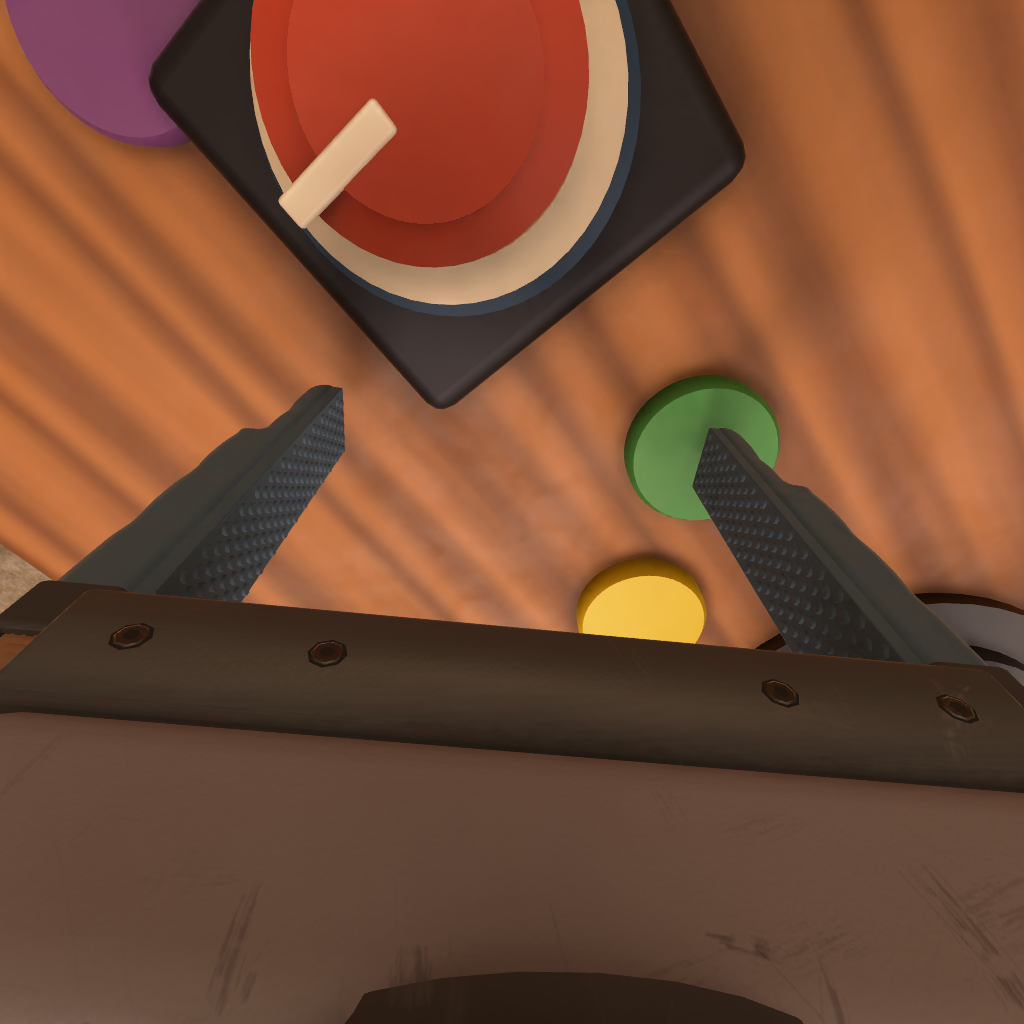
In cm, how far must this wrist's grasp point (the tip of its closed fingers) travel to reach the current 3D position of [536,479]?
3.8

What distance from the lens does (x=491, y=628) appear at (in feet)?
0.261

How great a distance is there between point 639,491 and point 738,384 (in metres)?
0.055

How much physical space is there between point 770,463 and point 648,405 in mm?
54

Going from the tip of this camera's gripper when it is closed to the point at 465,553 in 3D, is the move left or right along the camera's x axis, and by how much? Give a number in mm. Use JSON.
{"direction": "left", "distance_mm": 26}

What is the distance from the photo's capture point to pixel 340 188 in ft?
0.379

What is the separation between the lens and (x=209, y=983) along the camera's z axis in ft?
0.137

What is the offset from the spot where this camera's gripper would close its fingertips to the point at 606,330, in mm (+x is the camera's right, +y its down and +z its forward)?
(31, -41, 6)

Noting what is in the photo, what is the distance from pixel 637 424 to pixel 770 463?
55 millimetres

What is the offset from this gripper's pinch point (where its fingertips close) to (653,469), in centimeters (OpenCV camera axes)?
(5.2, 1.0, 2.1)

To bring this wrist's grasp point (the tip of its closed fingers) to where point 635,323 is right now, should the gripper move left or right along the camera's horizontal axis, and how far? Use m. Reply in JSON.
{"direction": "right", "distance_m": 0.041}

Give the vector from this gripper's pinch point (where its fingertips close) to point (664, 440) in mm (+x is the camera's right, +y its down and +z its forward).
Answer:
(54, -1, 15)

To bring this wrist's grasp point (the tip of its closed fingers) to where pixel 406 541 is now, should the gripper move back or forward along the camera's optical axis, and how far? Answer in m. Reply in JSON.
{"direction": "forward", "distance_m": 0.051}

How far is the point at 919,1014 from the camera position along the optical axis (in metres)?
0.045

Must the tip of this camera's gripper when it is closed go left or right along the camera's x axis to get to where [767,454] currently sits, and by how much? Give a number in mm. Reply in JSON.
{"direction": "right", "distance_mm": 96}

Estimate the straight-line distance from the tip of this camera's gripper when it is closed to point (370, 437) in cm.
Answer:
6.8

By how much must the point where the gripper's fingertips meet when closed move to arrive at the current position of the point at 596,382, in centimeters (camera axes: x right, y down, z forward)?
(2.8, -2.4, 1.5)

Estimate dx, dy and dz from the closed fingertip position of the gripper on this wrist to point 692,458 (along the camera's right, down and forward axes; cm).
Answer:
(6.6, 0.5, 1.8)

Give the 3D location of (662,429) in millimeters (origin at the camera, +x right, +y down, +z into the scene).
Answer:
(58, -32, 219)

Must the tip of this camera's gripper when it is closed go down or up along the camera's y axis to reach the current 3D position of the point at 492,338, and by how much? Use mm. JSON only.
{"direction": "up", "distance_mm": 33}
